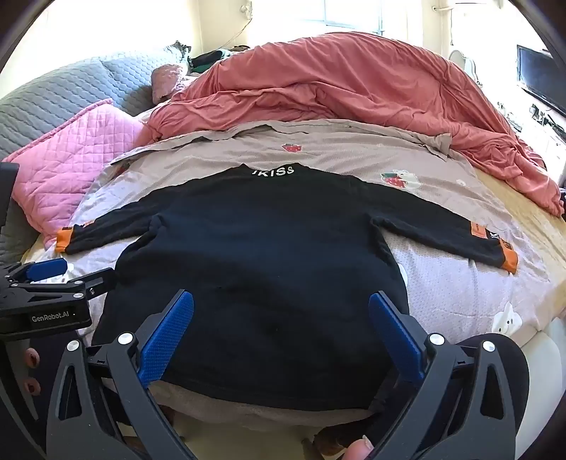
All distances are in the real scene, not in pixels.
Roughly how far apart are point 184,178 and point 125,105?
0.893 metres

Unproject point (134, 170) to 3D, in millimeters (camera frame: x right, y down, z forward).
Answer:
(-473, -202, 563)

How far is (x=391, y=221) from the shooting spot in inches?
12.68

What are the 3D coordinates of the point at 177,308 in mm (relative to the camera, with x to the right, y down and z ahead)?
(-51, 37, 95)

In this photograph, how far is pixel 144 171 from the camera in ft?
1.819

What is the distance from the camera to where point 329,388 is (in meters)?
0.181

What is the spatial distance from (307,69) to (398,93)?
0.363 m

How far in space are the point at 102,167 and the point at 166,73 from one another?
75.1cm

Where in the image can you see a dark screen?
(541, 78)

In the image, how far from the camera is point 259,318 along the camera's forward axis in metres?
0.231

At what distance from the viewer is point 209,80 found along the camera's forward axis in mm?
683

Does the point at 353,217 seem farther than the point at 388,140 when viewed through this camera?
No

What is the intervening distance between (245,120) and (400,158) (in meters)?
0.514

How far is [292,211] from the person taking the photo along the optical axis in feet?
1.223

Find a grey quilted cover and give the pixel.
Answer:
[71, 84]

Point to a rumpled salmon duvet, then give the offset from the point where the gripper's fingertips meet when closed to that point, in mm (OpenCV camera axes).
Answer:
(353, 81), offset (265, -586, 491)

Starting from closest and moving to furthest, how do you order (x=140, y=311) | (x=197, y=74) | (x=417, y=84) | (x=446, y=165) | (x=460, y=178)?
(x=140, y=311), (x=460, y=178), (x=446, y=165), (x=417, y=84), (x=197, y=74)

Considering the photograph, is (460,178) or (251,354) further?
(460,178)

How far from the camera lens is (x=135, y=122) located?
69.6 centimetres

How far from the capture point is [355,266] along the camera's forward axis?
275mm
